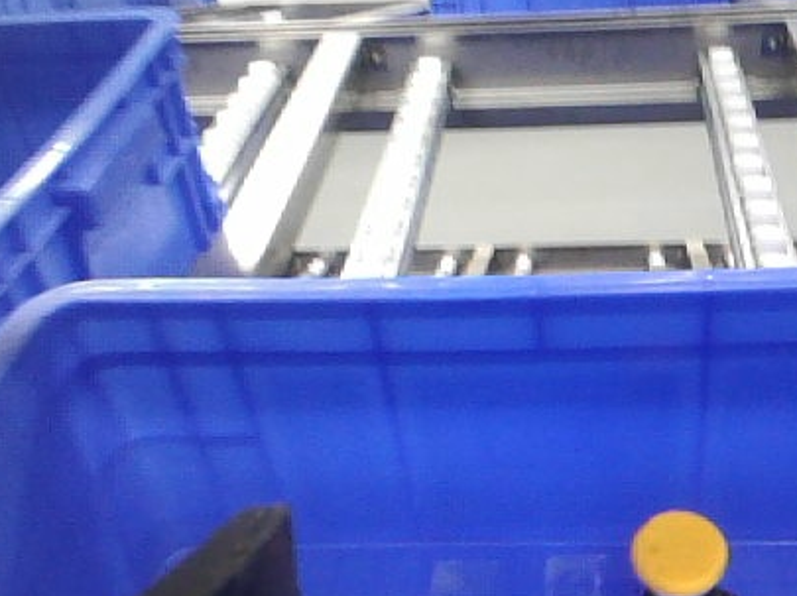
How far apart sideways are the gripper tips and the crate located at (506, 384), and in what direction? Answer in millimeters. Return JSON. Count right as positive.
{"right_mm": -18}
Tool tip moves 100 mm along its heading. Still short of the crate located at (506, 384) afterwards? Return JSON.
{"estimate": true}
